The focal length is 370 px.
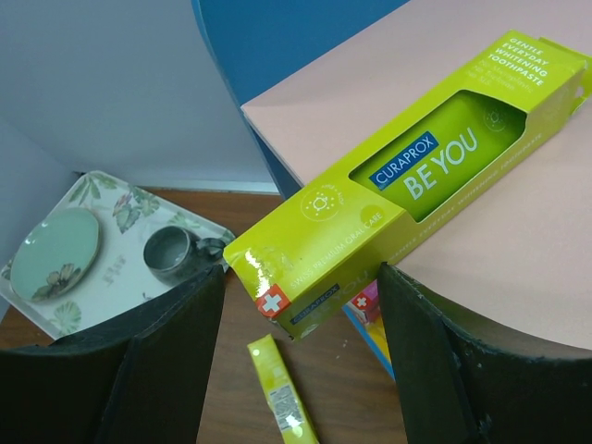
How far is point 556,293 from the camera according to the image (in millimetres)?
136

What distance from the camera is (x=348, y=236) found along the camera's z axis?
0.443 ft

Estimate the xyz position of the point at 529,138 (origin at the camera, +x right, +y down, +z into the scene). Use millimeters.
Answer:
(98, -39, 155)

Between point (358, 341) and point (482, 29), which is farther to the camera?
point (358, 341)

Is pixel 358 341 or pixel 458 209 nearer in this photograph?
pixel 458 209

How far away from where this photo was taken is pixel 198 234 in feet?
2.180

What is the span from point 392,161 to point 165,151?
0.632 metres

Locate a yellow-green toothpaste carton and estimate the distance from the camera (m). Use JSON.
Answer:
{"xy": [407, 184], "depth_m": 0.145}

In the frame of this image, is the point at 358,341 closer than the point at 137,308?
No

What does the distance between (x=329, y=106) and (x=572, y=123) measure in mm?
118

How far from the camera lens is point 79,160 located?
2.635ft

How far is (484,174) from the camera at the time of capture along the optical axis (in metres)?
0.154

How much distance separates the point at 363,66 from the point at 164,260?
19.04 inches

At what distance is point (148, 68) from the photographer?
0.505m

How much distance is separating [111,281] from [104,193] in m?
0.219

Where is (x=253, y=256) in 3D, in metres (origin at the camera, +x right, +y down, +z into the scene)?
(-0.019, 0.011, 0.139)

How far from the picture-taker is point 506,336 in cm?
7.4

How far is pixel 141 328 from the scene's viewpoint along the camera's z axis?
8.2 cm
